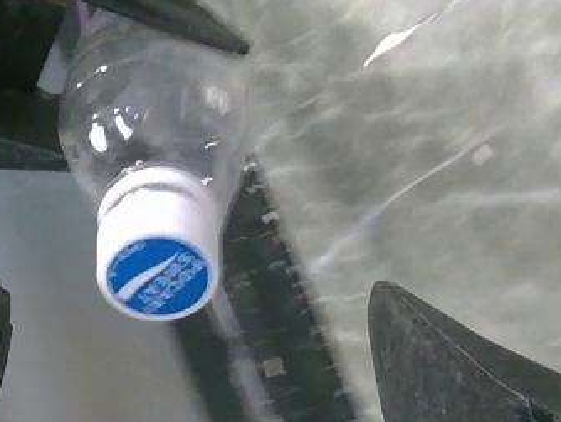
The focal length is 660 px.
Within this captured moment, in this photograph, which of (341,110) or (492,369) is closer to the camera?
(492,369)

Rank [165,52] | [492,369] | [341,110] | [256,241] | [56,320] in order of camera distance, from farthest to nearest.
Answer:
[56,320] → [256,241] → [341,110] → [165,52] → [492,369]

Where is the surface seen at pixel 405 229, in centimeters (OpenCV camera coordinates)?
(7.3, 1.1, 40.1)

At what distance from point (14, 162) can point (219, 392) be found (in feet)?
0.921

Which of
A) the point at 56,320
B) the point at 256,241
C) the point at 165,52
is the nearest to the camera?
the point at 165,52

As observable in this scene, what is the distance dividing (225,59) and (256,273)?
0.244m

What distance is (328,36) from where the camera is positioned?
424 mm

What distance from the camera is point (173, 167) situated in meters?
0.170

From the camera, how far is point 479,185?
380 millimetres

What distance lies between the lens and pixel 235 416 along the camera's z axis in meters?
0.459

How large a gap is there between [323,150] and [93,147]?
0.253 meters

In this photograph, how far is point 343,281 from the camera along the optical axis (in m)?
0.422

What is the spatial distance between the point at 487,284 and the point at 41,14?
0.889ft

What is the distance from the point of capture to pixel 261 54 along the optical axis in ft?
1.475

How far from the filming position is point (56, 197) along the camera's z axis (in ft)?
1.803

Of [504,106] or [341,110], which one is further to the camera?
[341,110]

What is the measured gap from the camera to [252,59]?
45.3 cm

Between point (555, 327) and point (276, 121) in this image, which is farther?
point (276, 121)

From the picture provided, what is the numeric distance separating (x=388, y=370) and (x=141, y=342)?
0.399 metres

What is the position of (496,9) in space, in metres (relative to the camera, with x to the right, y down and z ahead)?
(0.117, -0.111, 0.374)

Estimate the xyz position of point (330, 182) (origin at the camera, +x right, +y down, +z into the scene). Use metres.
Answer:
(0.030, -0.018, 0.425)

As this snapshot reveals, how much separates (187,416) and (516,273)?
253 mm

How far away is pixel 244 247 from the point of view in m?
0.456
